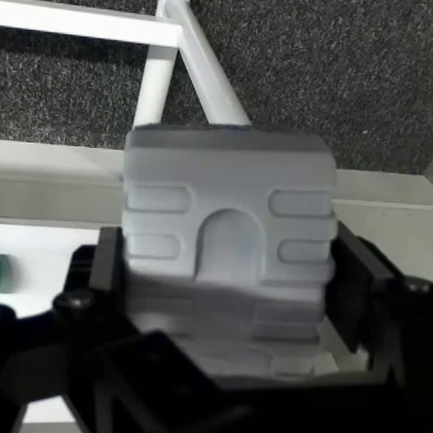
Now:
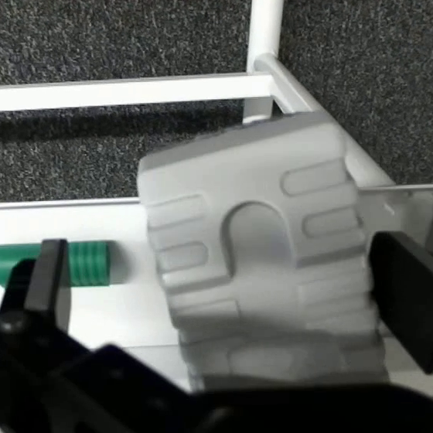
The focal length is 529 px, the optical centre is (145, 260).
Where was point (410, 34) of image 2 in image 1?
[316, 0]
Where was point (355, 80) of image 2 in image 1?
[258, 36]
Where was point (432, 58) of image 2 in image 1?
[331, 28]
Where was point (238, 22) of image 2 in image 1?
out of view
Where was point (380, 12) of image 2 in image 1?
out of view
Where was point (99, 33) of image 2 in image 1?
out of view
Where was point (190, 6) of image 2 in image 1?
out of view
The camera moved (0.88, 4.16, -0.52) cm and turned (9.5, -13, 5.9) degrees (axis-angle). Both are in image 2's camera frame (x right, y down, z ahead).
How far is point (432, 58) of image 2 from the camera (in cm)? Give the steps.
In image 1: (331, 28)
Lens distortion: small
With the camera's turn undone = (331, 28) rotated by (-9.5, 13, -5.9) degrees = (440, 84)
Disparity in y = 84 - 58 = 26 px
Pixels from centre = 84 - 260 = -176 px
Depth = (focal length * move down - pixels from centre * move ahead) / disparity = (529 * 4.16 - (-176) * (-0.52)) / 26 = (2200.64 - 91.52) / 26 = 2109.12 / 26 = 81.1 cm
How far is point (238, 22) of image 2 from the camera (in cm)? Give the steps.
In image 1: out of view, so can't triangulate
Estimated depth ~ 77.9 cm
